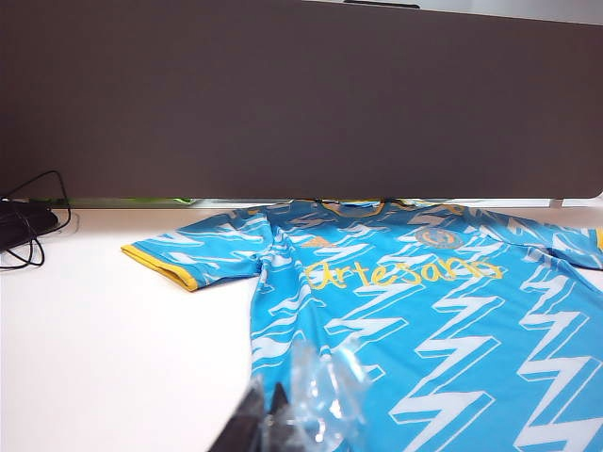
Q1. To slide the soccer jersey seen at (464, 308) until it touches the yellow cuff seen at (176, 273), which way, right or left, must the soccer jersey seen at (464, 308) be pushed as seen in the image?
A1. left

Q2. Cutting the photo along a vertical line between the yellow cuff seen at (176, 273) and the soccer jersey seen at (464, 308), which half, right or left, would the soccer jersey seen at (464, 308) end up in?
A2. right

